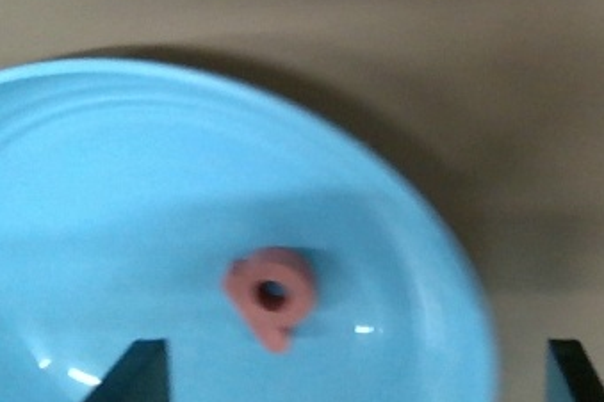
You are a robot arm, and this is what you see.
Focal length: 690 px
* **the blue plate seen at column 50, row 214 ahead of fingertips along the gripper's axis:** 42 millimetres.
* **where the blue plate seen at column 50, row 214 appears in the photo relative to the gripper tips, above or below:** Above.
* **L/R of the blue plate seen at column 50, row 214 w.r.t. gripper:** Left.
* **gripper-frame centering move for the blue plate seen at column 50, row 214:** Left: 95 millimetres / up: 24 millimetres.
